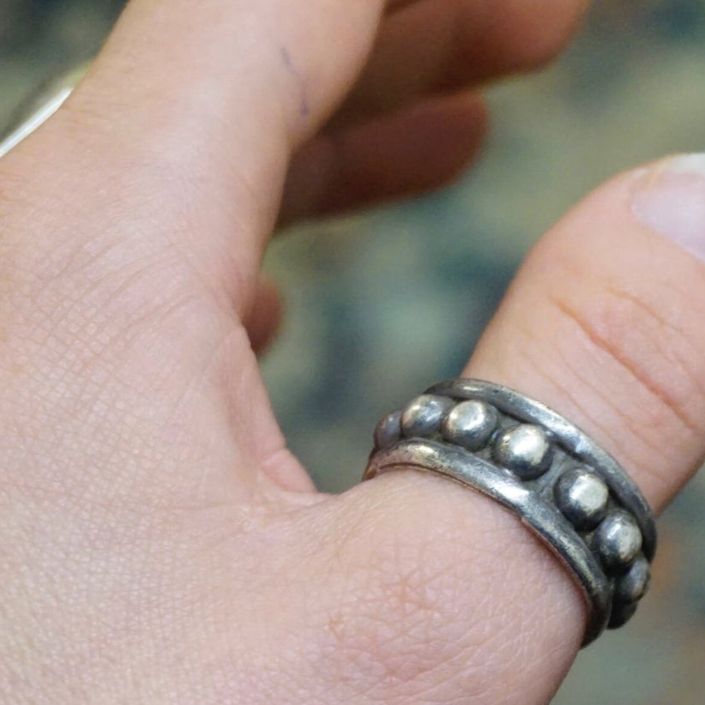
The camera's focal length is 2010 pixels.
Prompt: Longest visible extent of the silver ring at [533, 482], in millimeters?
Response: 22 millimeters

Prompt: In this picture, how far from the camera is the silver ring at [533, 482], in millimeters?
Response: 153 millimeters

